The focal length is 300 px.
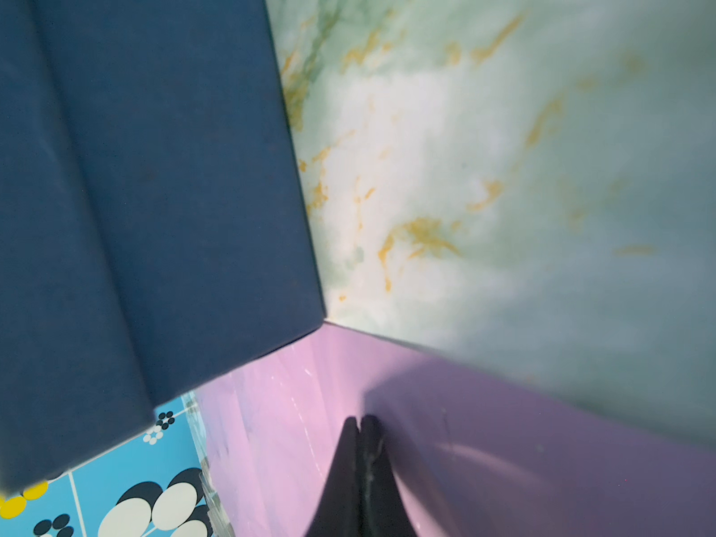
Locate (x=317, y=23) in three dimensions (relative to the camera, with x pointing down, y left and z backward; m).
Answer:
(-0.057, 0.010, -0.072)

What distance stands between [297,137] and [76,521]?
0.78 meters

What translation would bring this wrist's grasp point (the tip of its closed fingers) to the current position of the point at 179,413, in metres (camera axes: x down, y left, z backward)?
(0.235, 0.370, -0.533)

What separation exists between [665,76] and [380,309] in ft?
0.21

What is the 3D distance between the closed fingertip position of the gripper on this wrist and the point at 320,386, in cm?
2.5

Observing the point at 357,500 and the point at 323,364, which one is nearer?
the point at 357,500

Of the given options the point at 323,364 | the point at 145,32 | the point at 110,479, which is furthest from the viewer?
the point at 110,479

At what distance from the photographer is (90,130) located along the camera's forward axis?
0.209 feet

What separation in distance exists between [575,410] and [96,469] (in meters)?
0.78

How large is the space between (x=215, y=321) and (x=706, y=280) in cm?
9.1

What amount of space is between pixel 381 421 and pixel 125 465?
72.1 centimetres

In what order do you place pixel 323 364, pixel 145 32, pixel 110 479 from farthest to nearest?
pixel 110 479 → pixel 323 364 → pixel 145 32

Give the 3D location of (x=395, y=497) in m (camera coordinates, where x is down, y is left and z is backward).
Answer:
(0.045, -0.008, -0.064)

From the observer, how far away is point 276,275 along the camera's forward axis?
0.294ft

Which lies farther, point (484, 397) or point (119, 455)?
point (119, 455)

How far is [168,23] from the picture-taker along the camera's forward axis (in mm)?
71

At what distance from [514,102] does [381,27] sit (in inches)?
1.26

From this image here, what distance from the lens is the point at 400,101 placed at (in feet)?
0.20

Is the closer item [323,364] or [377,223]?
[377,223]

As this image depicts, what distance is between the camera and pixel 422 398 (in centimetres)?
7.6

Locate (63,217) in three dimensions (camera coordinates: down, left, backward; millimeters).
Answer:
(-10, 60, -61)

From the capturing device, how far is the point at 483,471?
67 millimetres

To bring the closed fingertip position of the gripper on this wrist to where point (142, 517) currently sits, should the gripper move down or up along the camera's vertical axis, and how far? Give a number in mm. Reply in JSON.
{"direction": "down", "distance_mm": 397}

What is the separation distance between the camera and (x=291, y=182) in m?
0.09

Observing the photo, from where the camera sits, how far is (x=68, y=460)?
0.206 feet

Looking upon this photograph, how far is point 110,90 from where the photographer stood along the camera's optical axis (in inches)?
2.56

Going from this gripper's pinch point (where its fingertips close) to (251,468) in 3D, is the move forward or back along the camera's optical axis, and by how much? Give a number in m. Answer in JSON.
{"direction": "forward", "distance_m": 0.147}
